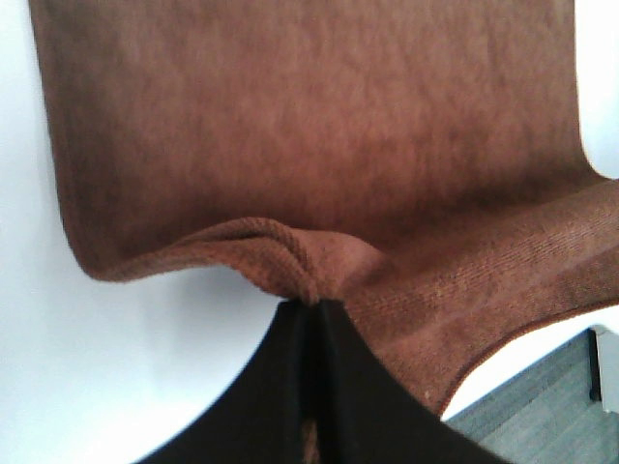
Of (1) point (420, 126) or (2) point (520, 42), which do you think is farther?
(2) point (520, 42)

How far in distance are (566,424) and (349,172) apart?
1773 millimetres

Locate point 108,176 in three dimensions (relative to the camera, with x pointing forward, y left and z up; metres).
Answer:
(0.155, 0.064, 0.011)

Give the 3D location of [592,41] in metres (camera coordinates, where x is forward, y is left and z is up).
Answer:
(0.337, -0.199, 0.119)

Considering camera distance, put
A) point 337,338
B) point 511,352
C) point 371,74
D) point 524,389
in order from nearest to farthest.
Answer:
point 337,338 < point 371,74 < point 511,352 < point 524,389

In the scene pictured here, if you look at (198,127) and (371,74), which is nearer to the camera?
(198,127)

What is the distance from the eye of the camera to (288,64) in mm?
194

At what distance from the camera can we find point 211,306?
178 mm

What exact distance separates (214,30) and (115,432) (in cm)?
14.3

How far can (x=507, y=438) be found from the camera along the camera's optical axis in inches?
55.80

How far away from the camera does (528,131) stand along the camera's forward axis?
293 millimetres

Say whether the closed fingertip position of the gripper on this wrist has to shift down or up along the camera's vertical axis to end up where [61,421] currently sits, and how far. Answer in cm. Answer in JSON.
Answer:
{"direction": "down", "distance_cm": 3.4}

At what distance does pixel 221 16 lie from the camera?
0.580ft

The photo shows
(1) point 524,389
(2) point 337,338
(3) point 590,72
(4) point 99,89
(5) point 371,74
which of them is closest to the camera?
(2) point 337,338

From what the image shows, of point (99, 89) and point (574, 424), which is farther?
point (574, 424)

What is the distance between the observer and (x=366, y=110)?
0.218 metres

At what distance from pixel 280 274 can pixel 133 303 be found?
68 mm

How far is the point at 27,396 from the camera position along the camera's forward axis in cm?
14.6

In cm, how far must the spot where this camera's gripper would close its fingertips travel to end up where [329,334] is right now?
2.5

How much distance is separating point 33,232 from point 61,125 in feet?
0.110

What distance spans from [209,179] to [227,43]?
0.051 meters

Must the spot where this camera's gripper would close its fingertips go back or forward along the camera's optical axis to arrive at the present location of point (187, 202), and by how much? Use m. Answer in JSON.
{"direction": "forward", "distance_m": 0.049}

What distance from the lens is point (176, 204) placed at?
16.8cm

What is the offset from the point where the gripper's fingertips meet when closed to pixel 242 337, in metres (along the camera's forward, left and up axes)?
(0.065, 0.025, -0.018)

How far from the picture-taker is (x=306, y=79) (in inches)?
7.84

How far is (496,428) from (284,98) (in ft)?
4.865

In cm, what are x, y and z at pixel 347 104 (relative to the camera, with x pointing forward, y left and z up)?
(21.2, -1.8, 4.7)
